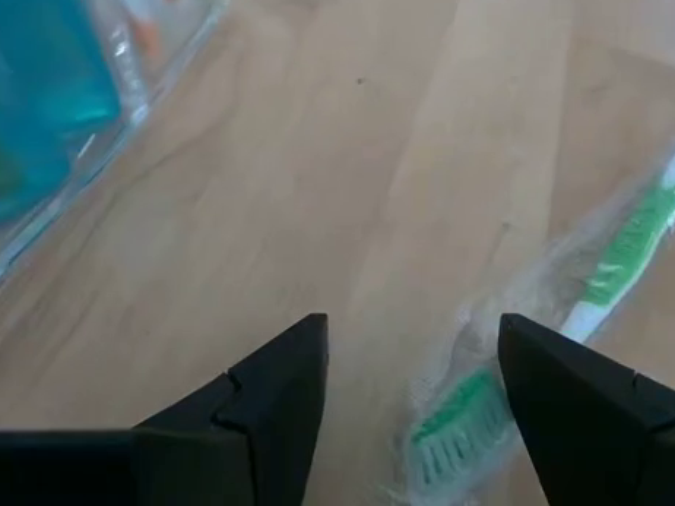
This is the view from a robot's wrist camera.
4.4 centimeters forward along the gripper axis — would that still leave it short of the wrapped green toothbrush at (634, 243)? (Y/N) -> N
